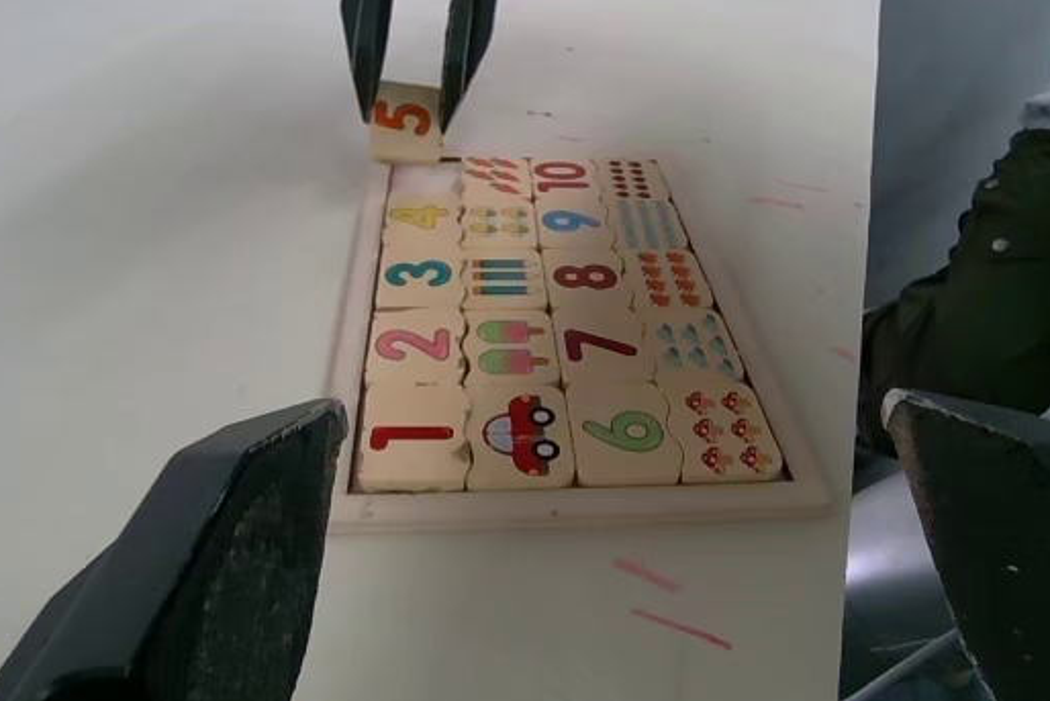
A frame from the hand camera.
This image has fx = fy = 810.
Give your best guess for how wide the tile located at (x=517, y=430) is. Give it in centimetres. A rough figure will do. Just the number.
3
